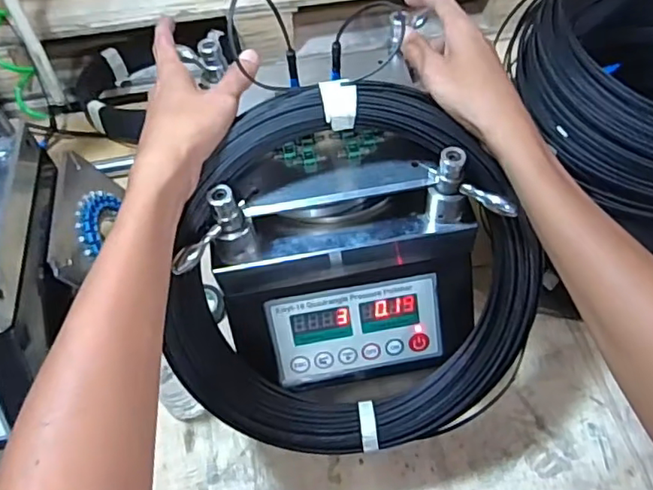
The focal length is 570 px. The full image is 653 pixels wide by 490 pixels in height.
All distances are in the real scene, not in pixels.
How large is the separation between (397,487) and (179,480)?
22.4cm

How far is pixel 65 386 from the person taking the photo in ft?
0.958

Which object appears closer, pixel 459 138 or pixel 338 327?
pixel 459 138

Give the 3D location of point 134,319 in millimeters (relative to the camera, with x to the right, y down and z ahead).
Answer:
(-107, 41, 327)

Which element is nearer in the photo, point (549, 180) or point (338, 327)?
point (549, 180)

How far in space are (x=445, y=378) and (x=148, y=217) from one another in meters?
0.291

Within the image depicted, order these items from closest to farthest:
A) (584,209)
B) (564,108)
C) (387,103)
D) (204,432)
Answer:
(584,209), (387,103), (564,108), (204,432)

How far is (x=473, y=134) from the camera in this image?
1.390 ft

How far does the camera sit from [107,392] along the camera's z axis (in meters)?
0.297

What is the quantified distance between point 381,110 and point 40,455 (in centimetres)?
30.4

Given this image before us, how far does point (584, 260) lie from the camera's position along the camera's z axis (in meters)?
0.355

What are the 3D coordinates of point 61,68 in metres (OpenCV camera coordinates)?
(-0.458, -0.307, 1.018)

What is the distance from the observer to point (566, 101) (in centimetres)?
49.6

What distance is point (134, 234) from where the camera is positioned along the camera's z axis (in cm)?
34.9

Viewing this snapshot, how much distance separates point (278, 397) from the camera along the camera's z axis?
51.0 centimetres

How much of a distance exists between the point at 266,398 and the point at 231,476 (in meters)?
0.149

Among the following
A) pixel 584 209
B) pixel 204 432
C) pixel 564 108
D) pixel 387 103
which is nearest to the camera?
pixel 584 209

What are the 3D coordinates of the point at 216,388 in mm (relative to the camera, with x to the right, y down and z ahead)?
(-90, 119, 480)

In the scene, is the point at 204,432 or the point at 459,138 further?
the point at 204,432

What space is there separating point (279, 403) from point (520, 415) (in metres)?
0.276

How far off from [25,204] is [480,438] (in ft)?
1.676

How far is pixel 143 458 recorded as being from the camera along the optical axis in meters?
0.310

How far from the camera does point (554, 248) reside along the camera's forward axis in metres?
0.375
